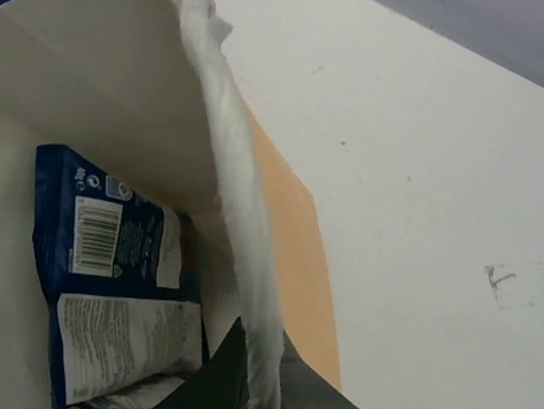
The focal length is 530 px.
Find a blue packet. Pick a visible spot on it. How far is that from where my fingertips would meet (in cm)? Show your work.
Where the fingertips would meet: at (258, 317), depth ≈ 14.9 cm
Blue packet: at (113, 278), depth ≈ 28.9 cm
Forward = object depth - fingertip depth = 28.9 - 14.9 = 14.0 cm
Right of the fingertips ≈ -8.1 cm
Down from the fingertips ≈ -0.4 cm
Straight-line distance = sqrt(forward^2 + right^2 + down^2) = sqrt(14.0^2 + (-8.1)^2 + (-0.4)^2) = 16.2 cm
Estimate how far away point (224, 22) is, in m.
0.514
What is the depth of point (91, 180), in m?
0.281
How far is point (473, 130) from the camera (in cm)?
56.7
